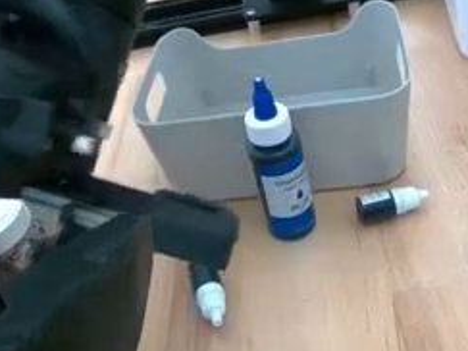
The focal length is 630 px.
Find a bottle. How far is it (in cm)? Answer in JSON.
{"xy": [276, 151], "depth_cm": 37.5}
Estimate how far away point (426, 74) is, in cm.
54.8
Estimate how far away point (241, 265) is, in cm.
41.3
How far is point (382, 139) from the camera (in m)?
0.414
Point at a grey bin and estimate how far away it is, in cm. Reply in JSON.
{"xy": [336, 74], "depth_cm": 51.0}
